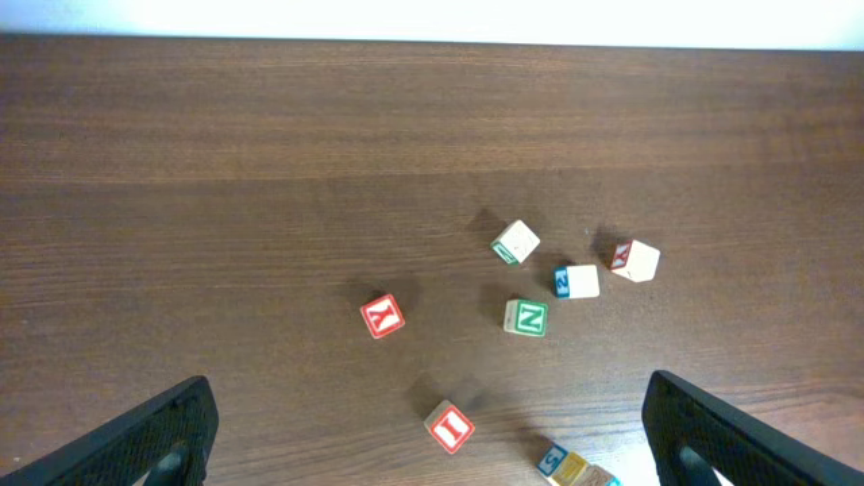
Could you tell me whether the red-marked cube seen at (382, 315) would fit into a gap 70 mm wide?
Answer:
yep
